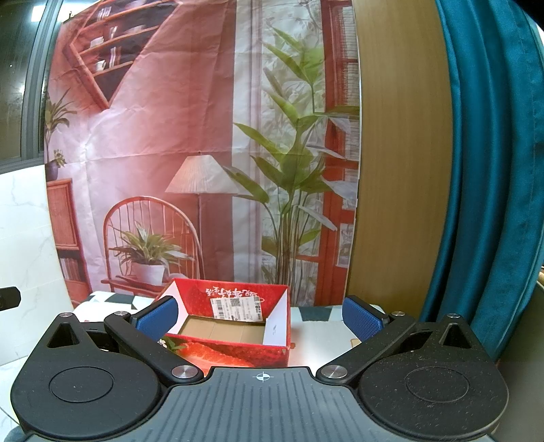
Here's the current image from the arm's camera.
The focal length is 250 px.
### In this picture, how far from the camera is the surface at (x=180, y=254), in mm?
865

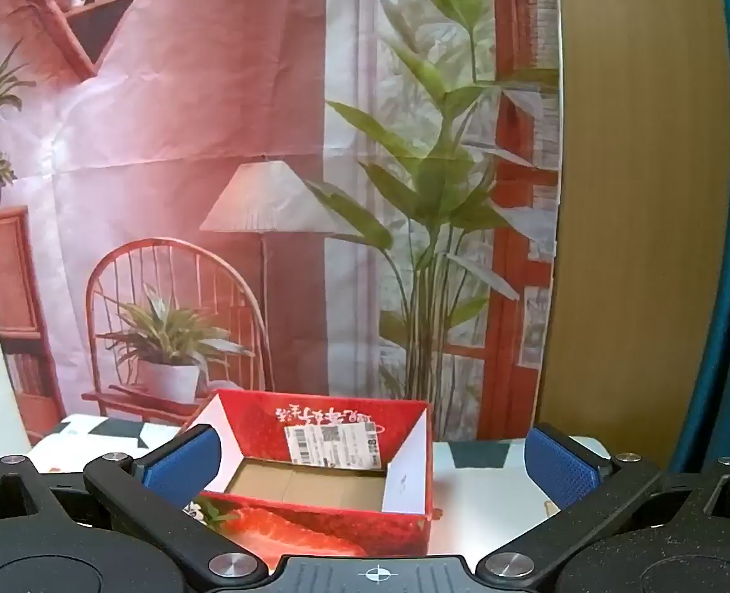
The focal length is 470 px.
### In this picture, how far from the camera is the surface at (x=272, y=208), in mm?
786

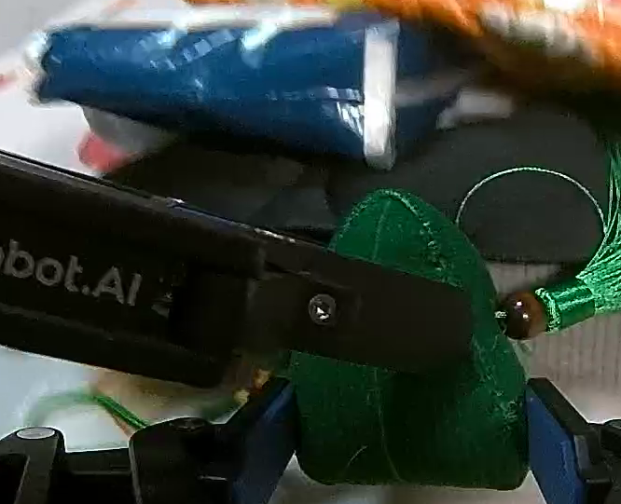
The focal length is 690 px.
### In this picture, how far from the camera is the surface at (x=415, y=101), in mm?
192

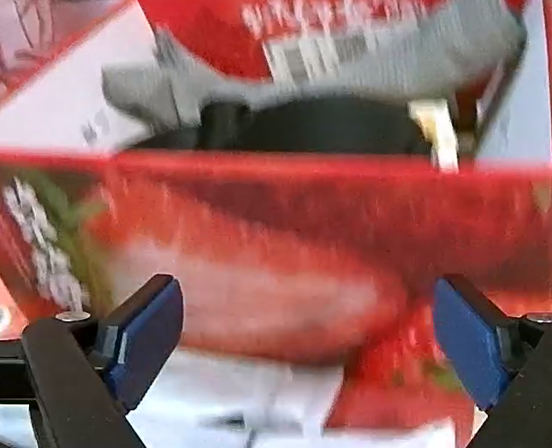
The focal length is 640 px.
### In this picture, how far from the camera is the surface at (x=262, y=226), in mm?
253

